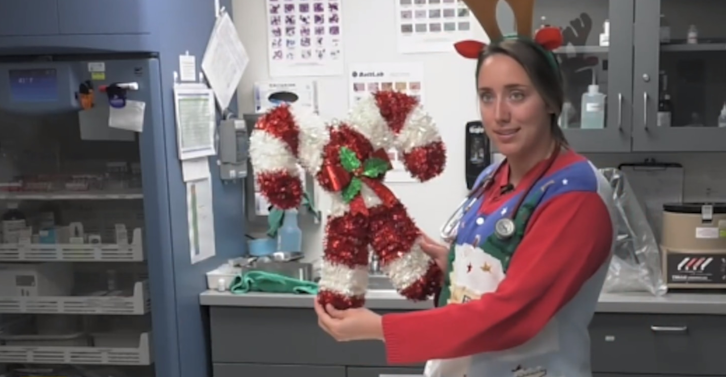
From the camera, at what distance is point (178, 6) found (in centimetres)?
263

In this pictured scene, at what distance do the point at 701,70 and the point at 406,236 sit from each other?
1641mm

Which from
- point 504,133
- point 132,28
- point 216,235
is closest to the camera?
point 504,133

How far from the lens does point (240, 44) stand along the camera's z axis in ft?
10.0

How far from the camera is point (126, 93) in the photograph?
2536 millimetres

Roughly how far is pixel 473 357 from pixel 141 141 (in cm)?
147

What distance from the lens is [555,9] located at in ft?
8.77

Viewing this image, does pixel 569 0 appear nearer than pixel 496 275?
No

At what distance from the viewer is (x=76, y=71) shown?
2.57 m

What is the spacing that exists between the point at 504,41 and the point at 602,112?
129 cm

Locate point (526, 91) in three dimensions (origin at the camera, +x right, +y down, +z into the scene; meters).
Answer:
(0.31, -0.18, 1.45)

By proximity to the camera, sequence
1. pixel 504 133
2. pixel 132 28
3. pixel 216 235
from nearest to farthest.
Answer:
pixel 504 133
pixel 132 28
pixel 216 235

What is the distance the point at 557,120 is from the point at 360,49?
162 cm

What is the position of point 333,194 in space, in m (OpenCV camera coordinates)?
(-0.06, 0.01, 1.48)

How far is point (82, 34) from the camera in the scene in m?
2.50

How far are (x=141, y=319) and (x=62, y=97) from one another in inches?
34.1

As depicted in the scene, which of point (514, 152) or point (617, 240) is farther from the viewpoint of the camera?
point (617, 240)

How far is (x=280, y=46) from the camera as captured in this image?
3122 mm

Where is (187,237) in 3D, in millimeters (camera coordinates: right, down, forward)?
(-598, 167, 2723)

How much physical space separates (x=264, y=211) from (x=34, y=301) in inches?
35.2

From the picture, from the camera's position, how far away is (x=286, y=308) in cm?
271

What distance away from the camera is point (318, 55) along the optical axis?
3099 millimetres

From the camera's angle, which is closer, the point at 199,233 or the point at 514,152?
the point at 514,152
